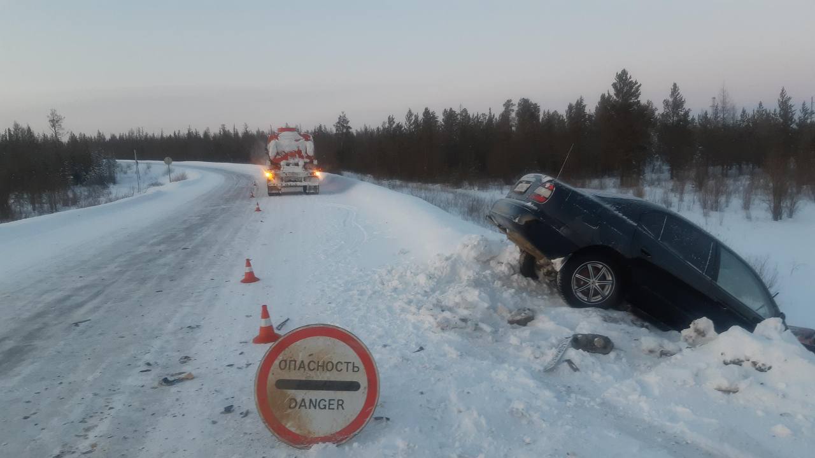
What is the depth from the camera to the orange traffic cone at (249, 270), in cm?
775.6
